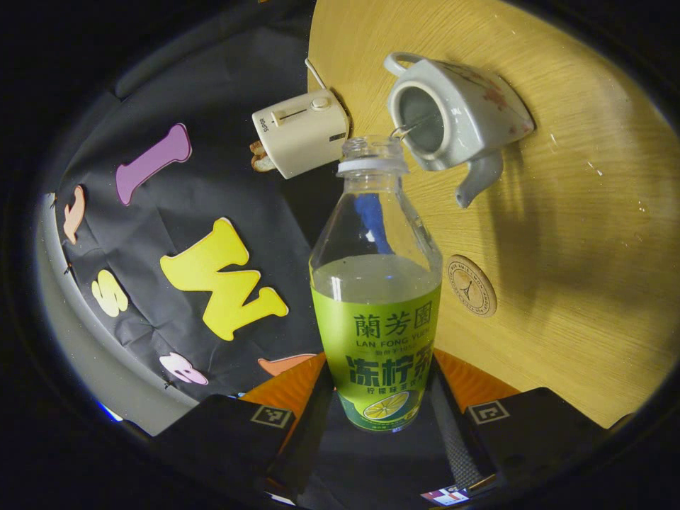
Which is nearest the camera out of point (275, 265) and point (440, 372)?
Point (440, 372) is in front.
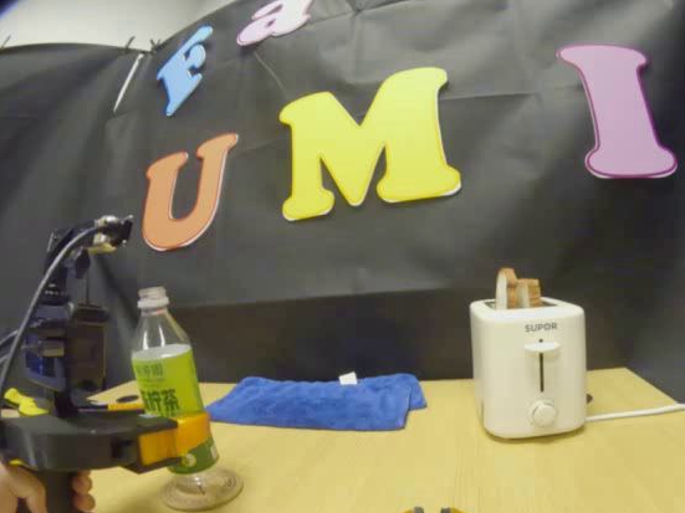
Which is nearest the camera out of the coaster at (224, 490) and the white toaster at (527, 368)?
The coaster is in front.
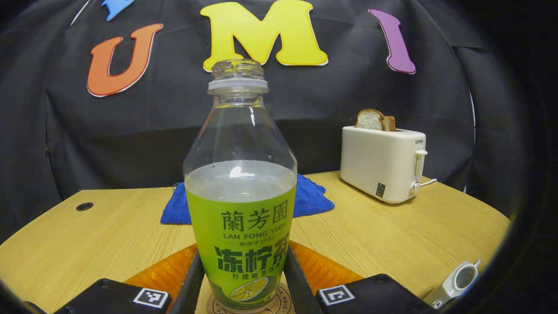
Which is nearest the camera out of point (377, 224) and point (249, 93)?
Point (249, 93) is in front.
